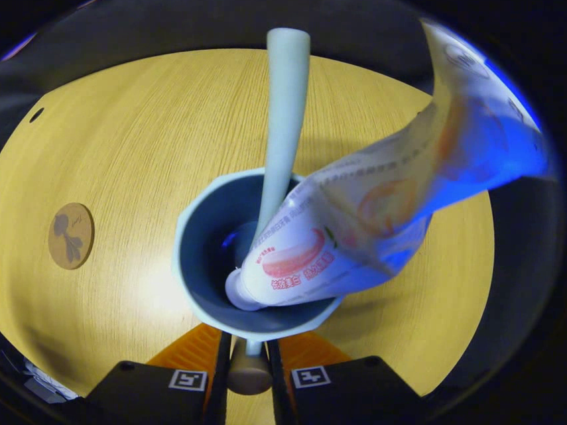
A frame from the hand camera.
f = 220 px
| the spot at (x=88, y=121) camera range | 0.203 metres |
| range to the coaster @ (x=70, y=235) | 0.148 metres |
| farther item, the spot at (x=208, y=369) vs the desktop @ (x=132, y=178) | the desktop @ (x=132, y=178) |
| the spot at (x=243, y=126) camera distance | 0.210 metres |
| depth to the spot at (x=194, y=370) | 0.059 metres |
